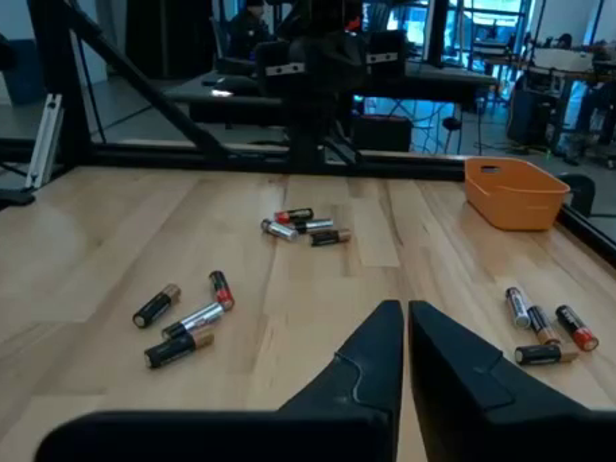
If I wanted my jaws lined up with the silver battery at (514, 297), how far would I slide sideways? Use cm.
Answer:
Right 13.3 centimeters.
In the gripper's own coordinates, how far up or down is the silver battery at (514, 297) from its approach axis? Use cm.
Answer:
Down 13.2 centimeters.
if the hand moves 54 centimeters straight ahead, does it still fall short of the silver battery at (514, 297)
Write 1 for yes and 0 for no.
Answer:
0
